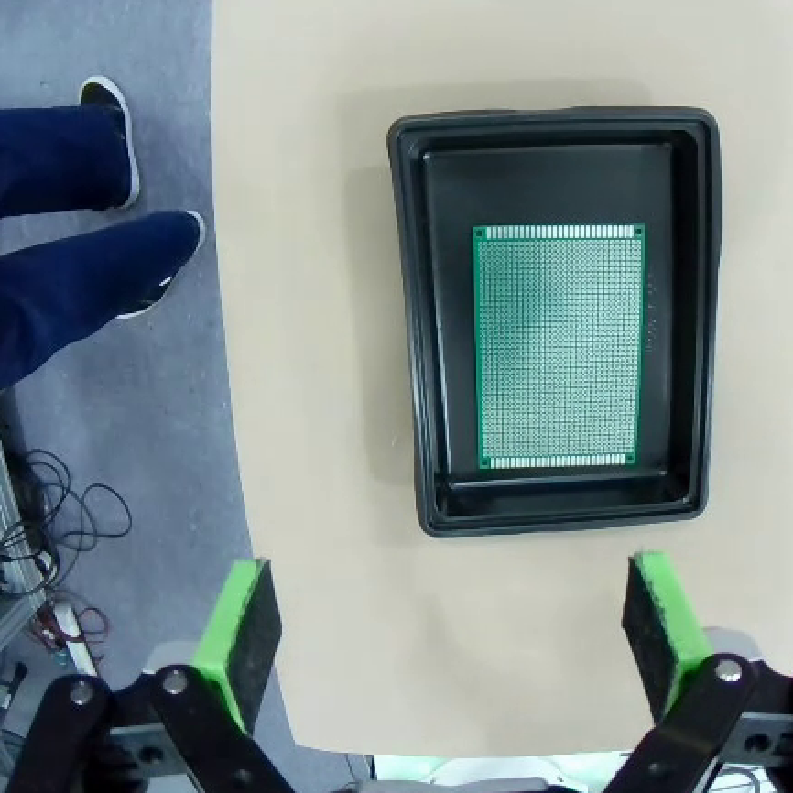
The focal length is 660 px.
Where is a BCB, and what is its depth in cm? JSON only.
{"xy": [561, 341], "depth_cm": 30.9}
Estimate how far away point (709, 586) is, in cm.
35.1
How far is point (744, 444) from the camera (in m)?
0.324
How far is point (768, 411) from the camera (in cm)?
31.8
